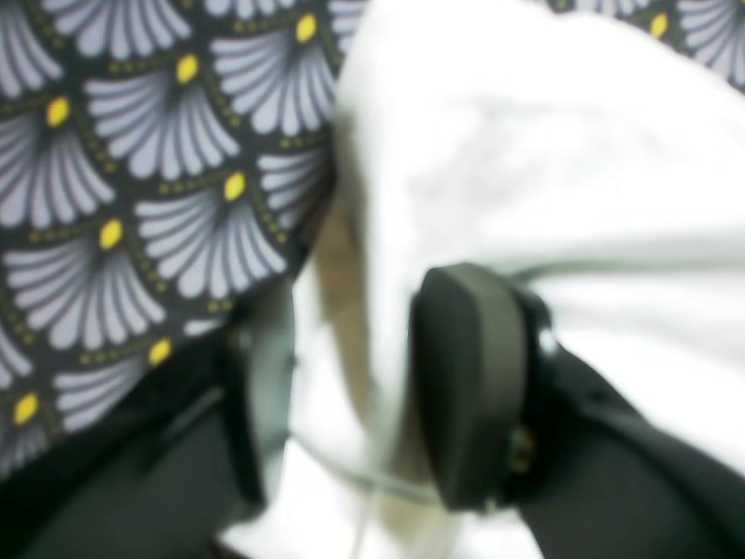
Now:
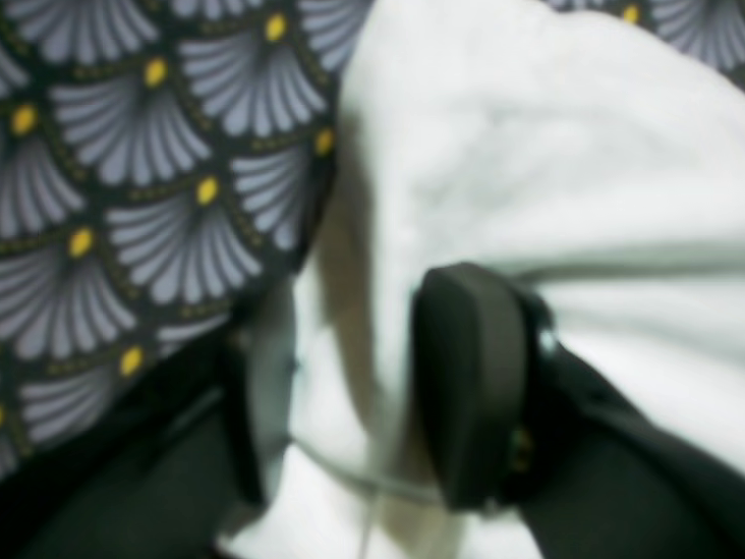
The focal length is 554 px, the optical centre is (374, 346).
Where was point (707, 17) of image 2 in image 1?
[737, 28]
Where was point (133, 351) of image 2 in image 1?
[162, 344]
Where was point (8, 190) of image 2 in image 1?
[42, 181]
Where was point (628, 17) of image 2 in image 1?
[655, 26]
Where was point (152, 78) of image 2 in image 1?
[183, 75]
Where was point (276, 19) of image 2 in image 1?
[307, 20]
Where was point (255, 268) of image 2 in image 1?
[279, 264]
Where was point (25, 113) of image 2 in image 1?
[60, 105]
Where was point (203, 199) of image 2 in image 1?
[230, 194]
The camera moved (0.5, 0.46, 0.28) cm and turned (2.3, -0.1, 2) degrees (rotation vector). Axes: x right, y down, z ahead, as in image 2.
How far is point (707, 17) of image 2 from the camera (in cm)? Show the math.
In image 1: (737, 28)
Lens distortion: small
With the camera's turn undone = (737, 28) rotated by (-2.3, 0.1, -2) degrees = (720, 44)
Parallax in y = 44 - 17 = 27 px
Pixels from centre = 44 - 346 = -302 px
Depth = (focal length × move down - pixels from centre × move ahead) / parallax = (554 × 0.46 - (-302) × 0.28) / 27 = (254.84 - (-84.56)) / 27 = 339.4 / 27 = 12.6 cm
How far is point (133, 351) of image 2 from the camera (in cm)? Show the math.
In image 1: (162, 344)
Lens distortion: small
With the camera's turn undone = (162, 344) rotated by (-2.3, 0.1, -2) degrees = (163, 374)
Parallax in x = 163 - 133 = 30 px
Pixels from centre = 163 - 374 = -211 px
Depth = (focal length × move right - pixels from centre × move ahead) / parallax = (554 × 0.5 - (-211) × 0.28) / 30 = (277 - (-59.08)) / 30 = 336.08 / 30 = 11.2 cm
